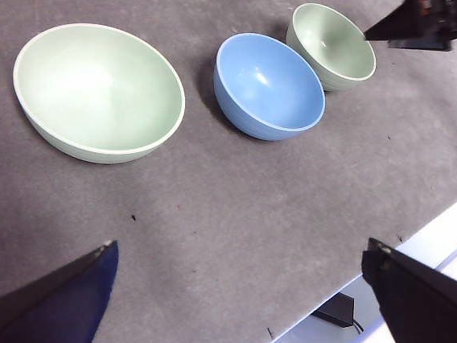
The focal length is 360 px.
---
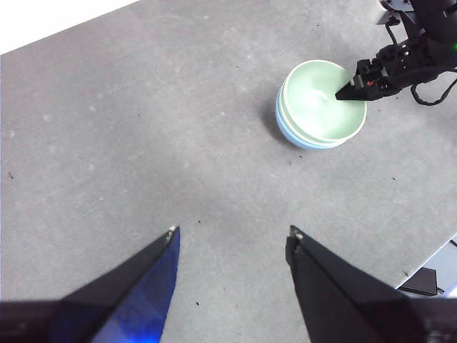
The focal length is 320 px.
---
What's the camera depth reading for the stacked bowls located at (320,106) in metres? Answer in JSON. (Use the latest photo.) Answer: {"answer_m": 0.565}
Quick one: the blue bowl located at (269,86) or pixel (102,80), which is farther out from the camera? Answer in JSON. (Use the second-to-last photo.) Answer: {"answer": "blue bowl located at (269,86)"}
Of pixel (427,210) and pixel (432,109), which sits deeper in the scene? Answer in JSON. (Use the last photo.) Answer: {"answer": "pixel (432,109)"}
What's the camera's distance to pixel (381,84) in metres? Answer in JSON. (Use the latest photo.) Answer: {"answer_m": 0.488}
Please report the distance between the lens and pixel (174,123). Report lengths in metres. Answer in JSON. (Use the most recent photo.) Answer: {"answer_m": 0.610}
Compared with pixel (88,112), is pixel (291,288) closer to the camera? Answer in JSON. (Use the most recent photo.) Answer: {"answer": true}
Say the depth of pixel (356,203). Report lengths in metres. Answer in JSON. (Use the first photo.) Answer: {"answer_m": 0.449}
